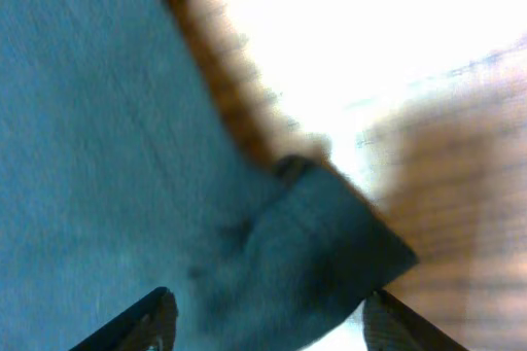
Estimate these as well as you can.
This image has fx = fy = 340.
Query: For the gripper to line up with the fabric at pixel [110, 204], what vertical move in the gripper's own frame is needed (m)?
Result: up 0.017 m
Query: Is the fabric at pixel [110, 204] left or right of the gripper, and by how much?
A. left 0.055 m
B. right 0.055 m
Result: A. left 0.055 m
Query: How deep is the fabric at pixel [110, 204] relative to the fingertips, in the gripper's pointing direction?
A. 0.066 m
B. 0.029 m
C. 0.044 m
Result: B. 0.029 m
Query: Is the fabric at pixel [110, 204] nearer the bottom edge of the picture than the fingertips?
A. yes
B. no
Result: B. no
